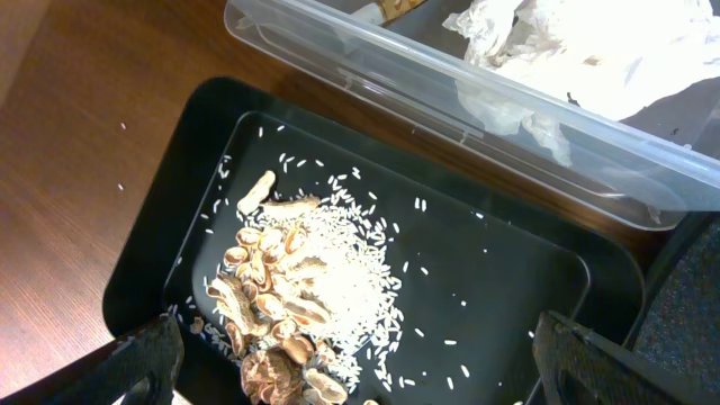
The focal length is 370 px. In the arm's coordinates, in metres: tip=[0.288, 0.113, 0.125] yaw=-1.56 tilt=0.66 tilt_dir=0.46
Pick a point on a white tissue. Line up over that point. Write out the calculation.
White tissue: pixel (619, 52)
Where the gripper would land: (427, 288)
Offset right in the picture ≈ 0.098 m
Offset up in the picture ≈ 0.119 m
Picture right, in the arm's axes = (cos(yaw), sin(yaw)) = (cos(-1.56), sin(-1.56)) = (0.011, -1.000)
Picture up, in the arm's axes = (-sin(yaw), cos(yaw)) = (1.000, 0.011)
Move = offset right * picture right + offset up * picture up = 0.098 * (0.011, -1.000) + 0.119 * (1.000, 0.011) = (0.120, -0.097) m
Goal = tip + move = (0.288, 0.113) + (0.120, -0.097) = (0.408, 0.016) m
Length of the move = sqrt(0.120^2 + (-0.097)^2) = 0.154 m
Lined up to begin with (within 0.02 m)? 0.154 >= 0.02, so no
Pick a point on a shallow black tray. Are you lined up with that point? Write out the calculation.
Shallow black tray: pixel (551, 266)
Where the gripper would land: (427, 288)
Offset right in the picture ≈ 0.067 m
Offset up in the picture ≈ 0.014 m
Picture right, in the arm's axes = (cos(yaw), sin(yaw)) = (cos(-1.56), sin(-1.56)) = (0.011, -1.000)
Picture up, in the arm's axes = (-sin(yaw), cos(yaw)) = (1.000, 0.011)
Move = offset right * picture right + offset up * picture up = 0.067 * (0.011, -1.000) + 0.014 * (1.000, 0.011) = (0.015, -0.067) m
Goal = tip + move = (0.288, 0.113) + (0.015, -0.067) = (0.303, 0.046) m
Length of the move = sqrt(0.015^2 + (-0.067)^2) = 0.069 m
Lined up (within 0.02 m)? 0.069 >= 0.02, so no
